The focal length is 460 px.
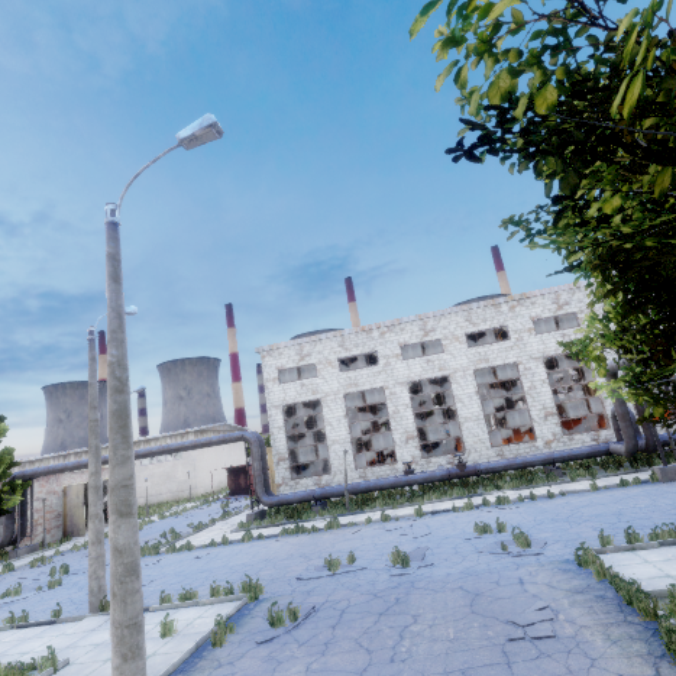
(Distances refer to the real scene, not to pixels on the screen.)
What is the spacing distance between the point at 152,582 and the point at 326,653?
432 inches

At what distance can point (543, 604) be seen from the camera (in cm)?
917

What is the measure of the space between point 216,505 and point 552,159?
44533 millimetres

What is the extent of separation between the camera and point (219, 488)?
61116 millimetres

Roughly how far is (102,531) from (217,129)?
42.1ft

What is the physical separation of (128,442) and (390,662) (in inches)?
231

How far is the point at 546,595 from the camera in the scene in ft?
31.9

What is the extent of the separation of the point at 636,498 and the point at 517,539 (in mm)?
6560

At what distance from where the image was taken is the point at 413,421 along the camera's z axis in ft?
102

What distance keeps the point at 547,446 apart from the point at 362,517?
1355 centimetres

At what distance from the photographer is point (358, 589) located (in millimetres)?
12288

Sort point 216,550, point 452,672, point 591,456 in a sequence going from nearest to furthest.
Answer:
point 452,672 → point 216,550 → point 591,456

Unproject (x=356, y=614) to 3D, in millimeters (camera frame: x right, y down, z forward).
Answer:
(443, 6138, 10601)

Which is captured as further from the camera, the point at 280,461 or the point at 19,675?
the point at 280,461

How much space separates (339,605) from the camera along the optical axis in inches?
447

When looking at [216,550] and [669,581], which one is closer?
[669,581]

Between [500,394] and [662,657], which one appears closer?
[662,657]

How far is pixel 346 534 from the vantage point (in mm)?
19704

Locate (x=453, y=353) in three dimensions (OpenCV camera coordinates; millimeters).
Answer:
(7948, 1026, 31425)

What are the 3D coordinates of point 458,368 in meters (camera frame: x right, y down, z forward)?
(8.17, 1.99, 31.20)

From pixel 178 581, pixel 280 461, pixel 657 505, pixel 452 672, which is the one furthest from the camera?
pixel 280 461

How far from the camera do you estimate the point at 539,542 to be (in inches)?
527

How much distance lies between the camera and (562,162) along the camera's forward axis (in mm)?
4486
